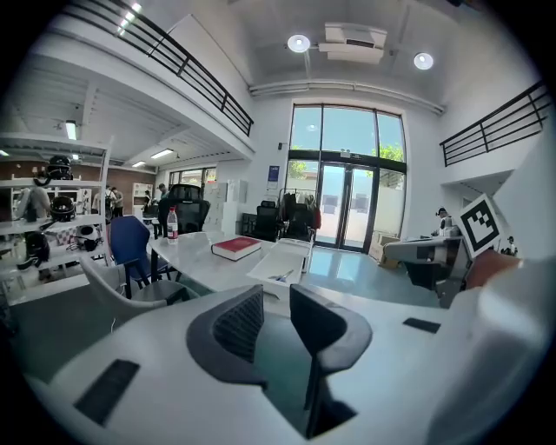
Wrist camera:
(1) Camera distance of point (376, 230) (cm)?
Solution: Approx. 324.0 centimeters
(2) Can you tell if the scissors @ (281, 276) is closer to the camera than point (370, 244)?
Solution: Yep
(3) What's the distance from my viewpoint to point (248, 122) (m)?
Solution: Approx. 3.444 meters
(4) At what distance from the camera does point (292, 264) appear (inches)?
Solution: Approx. 24.3 inches
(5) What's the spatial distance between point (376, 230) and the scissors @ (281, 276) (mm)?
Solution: Approx. 3917 millimeters
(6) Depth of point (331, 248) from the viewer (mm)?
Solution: Approx. 3580 millimeters
